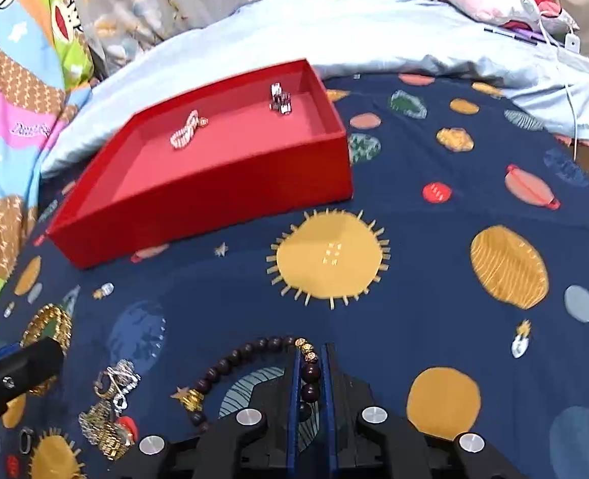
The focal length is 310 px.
front-most of pixel (57, 164), pixel (536, 226): Pixel (536, 226).
pixel (332, 207) camera distance: 208 mm.
nearest to cam (pixel (444, 287)|pixel (251, 44)): Pixel (444, 287).
farther object (pixel (395, 28) | pixel (529, 312)): Pixel (395, 28).
spatial distance pixel (57, 164) to pixel (536, 226): 640 mm.
